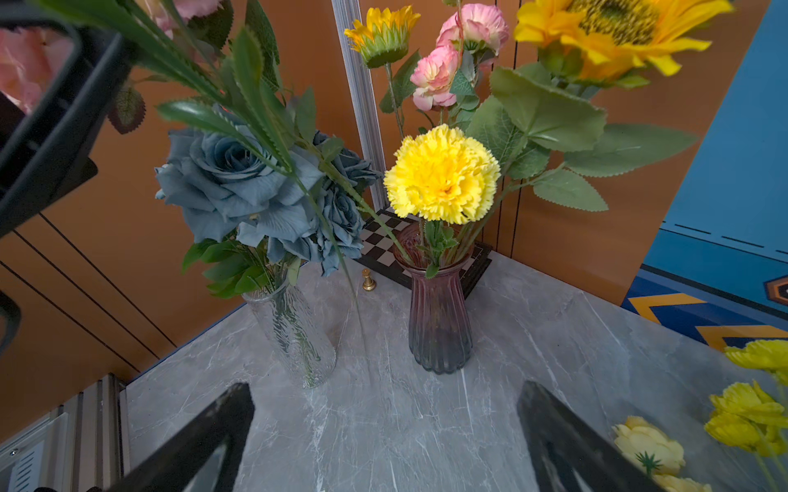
Query: Is the fingertip distance to the purple vase shorter than 60 cm?
Result: yes
Query: Is the fingertip distance to the blue roses shorter than 7 cm?
Result: no
